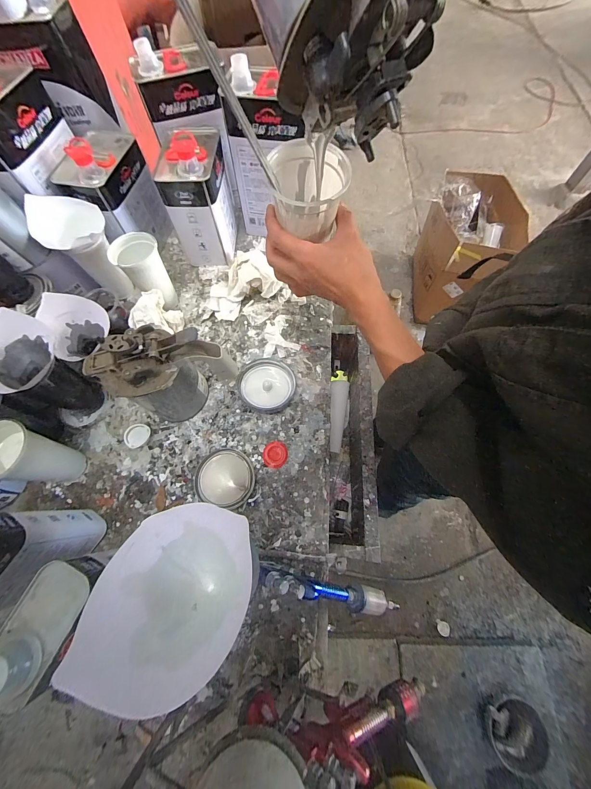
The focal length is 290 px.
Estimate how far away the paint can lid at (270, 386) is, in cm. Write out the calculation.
Endpoints: (236, 386), (296, 386)
Physical span ≈ 11.1 cm
Span in pixels = 296 - 236 = 60 px
Depth = focal length * physical span / span in pixels = 290 * 11.1 / 60 = 53.6 cm
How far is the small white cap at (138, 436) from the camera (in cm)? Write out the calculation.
Endpoints: (123, 436), (150, 436)
Physical span ≈ 4.9 cm
Span in pixels = 150 - 123 = 27 px
Depth = focal length * physical span / span in pixels = 290 * 4.9 / 27 = 52.6 cm
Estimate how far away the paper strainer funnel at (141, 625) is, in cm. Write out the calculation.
Endpoints: (213, 505), (117, 718)
Physical span ≈ 17.6 cm
Span in pixels = sqrt((213 - 117)^2 + (718 - 505)^2) = 234 px
Depth = focal length * physical span / span in pixels = 290 * 17.6 / 234 = 21.8 cm
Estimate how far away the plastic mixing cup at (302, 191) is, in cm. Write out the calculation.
Endpoints: (305, 139), (305, 241)
Physical span ≈ 10.9 cm
Span in pixels = 241 - 139 = 102 px
Depth = focal length * physical span / span in pixels = 290 * 10.9 / 102 = 31.0 cm
